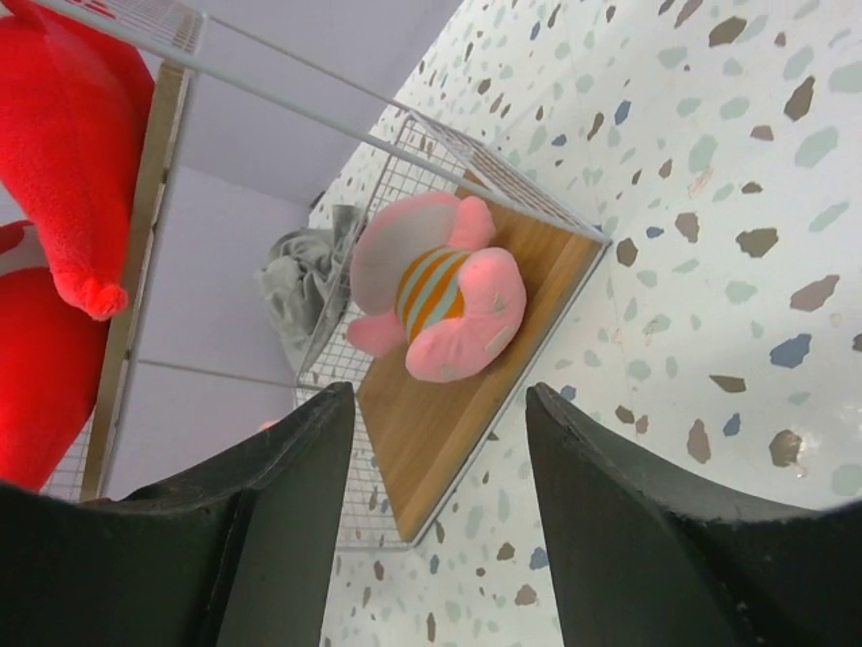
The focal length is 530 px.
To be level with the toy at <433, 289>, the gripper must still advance 16 cm.
